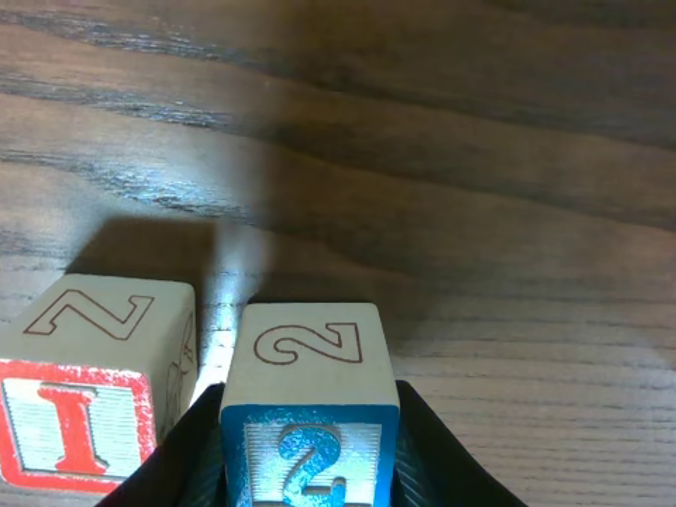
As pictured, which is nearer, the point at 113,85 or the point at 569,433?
the point at 113,85

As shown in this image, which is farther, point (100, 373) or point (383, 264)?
point (383, 264)

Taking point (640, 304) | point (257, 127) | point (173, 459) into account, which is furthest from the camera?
point (640, 304)

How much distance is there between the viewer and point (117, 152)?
8.6 centimetres

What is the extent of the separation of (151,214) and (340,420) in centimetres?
5.5

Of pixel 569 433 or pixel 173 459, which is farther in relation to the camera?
pixel 569 433

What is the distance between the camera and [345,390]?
0.076m

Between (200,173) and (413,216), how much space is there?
0.142ft

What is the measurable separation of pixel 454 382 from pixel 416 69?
7.2cm

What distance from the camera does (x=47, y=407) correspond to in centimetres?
7.3

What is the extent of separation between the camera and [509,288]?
0.336 ft

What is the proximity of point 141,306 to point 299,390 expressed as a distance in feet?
0.119

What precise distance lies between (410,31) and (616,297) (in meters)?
0.072

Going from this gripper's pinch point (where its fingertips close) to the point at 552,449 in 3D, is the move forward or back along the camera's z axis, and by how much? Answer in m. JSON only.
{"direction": "forward", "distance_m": 0.029}

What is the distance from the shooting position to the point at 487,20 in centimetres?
8.0

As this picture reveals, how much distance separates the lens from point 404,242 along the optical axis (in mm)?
97

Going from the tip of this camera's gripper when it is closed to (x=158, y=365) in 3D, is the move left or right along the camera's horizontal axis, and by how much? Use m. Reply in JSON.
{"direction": "left", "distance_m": 0.023}

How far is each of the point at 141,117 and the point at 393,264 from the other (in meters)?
0.058

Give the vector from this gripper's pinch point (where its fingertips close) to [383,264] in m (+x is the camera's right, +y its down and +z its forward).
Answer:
(0.017, -0.032, 0.004)

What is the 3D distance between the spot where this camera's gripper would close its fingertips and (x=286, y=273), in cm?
3.0

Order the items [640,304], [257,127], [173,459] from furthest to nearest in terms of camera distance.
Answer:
[640,304] → [257,127] → [173,459]

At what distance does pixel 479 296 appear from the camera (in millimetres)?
103

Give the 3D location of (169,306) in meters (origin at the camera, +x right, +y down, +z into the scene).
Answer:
(-0.034, 0.011, 0.089)

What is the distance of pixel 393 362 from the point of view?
11.0 cm

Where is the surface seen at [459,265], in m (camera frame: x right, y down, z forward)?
(0.026, 0.003, 0.099)

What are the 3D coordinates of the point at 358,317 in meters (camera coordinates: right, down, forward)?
(0.004, 0.013, 0.094)

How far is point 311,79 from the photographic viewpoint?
82 millimetres
